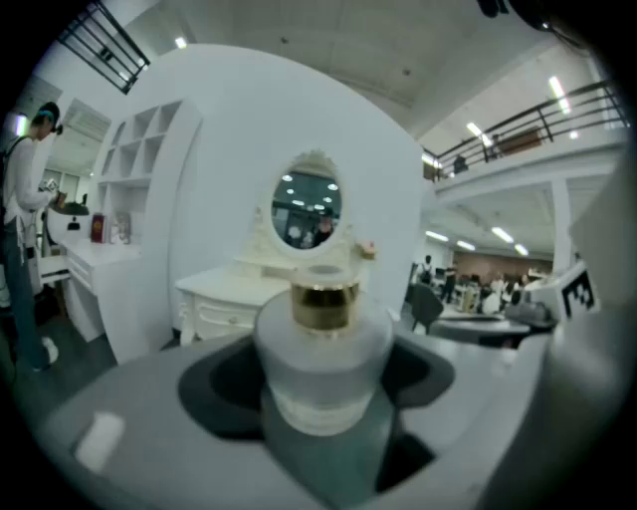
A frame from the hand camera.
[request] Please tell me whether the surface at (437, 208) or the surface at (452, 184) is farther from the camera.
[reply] The surface at (437, 208) lies farther out.
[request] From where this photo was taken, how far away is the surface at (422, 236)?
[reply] 13 feet from the camera.
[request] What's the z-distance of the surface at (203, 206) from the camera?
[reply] I'd say 3 feet.
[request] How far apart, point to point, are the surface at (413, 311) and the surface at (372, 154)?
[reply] 5 feet or so.
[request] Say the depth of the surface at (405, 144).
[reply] 3 feet or so.
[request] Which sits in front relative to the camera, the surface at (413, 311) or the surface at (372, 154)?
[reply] The surface at (372, 154) is in front.
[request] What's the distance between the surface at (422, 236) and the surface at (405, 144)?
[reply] Roughly 13 feet.
